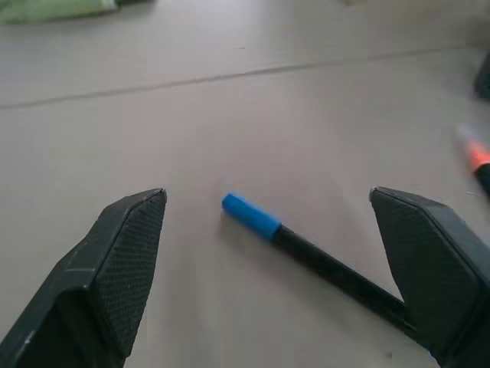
grip width for the blue cap (mm): 12
the blue cap distance from lens (mm): 161
object length the blue cap (mm): 35
